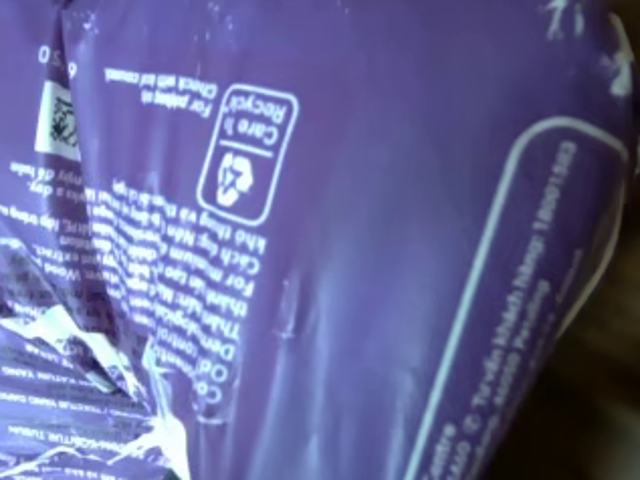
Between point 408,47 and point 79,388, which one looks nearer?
point 408,47

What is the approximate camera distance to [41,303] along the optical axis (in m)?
0.089

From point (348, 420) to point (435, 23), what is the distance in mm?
39

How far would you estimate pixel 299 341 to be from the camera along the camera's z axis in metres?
0.065

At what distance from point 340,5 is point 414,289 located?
0.092ft

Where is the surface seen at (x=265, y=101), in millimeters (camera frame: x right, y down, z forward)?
(-5, -13, 63)

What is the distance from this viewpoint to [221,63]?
0.065 metres

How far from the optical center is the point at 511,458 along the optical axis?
0.372ft

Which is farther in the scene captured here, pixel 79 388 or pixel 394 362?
pixel 79 388

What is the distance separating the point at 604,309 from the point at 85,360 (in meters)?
0.075

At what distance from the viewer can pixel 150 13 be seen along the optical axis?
2.71 inches

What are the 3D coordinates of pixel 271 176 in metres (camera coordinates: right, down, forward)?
(-0.005, -0.006, 0.063)

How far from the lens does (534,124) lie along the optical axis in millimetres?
57

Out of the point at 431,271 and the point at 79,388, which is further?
the point at 79,388

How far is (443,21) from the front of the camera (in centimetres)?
6.0

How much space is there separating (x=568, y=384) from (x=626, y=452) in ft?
0.040

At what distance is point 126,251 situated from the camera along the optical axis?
7.3cm

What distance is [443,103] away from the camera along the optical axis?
0.193 ft

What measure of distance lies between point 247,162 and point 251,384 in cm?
2.2

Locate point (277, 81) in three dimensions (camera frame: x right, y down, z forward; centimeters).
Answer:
(-0.4, -1.5, 6.3)

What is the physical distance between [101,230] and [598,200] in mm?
53
